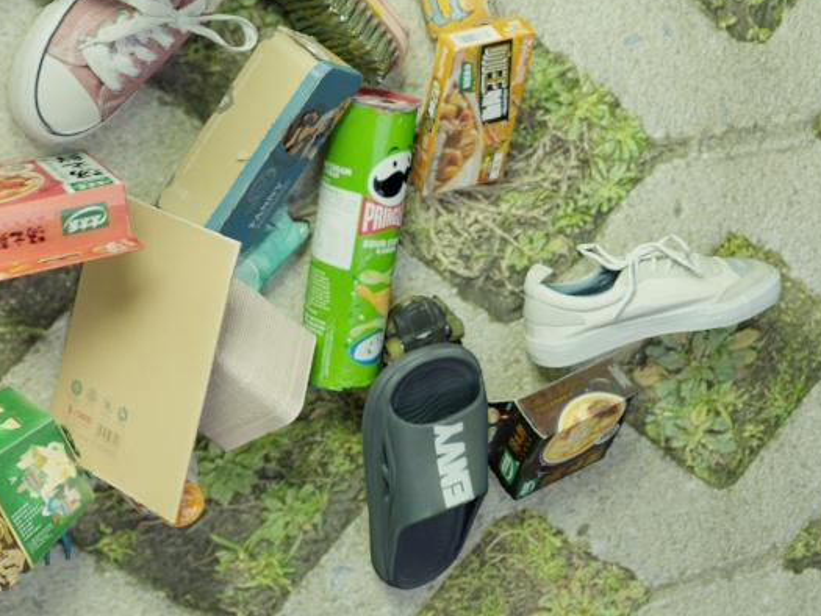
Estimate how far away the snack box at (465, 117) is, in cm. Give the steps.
Edge pixels: (495, 19), (454, 189)
Real size across the line of sight ~ 13.8 cm
Apparent size = sqrt((495 - 454)**2 + (189 - 19)**2) = 175 px
Focal length ~ 1430 px
Depth = focal length * real size / apparent size = 1430 * 13.8 / 175 = 112.8 cm
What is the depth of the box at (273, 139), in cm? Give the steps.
Edge pixels: (321, 44), (200, 225)
Real size across the line of sight ~ 16.0 cm
Apparent size = sqrt((321 - 200)**2 + (225 - 44)**2) = 218 px
Depth = focal length * real size / apparent size = 1430 * 16.0 / 218 = 105.0 cm
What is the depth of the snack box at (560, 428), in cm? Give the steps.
Edge pixels: (489, 460), (633, 390)
Real size across the line of sight ~ 13.8 cm
Apparent size = sqrt((633 - 489)**2 + (460 - 390)**2) = 160 px
Depth = focal length * real size / apparent size = 1430 * 13.8 / 160 = 123.3 cm
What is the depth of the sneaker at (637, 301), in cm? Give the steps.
Edge pixels: (525, 338), (781, 275)
Real size across the line of sight ~ 23.0 cm
Apparent size = sqrt((781 - 525)**2 + (338 - 275)**2) = 264 px
Depth = focal length * real size / apparent size = 1430 * 23.0 / 264 = 124.6 cm
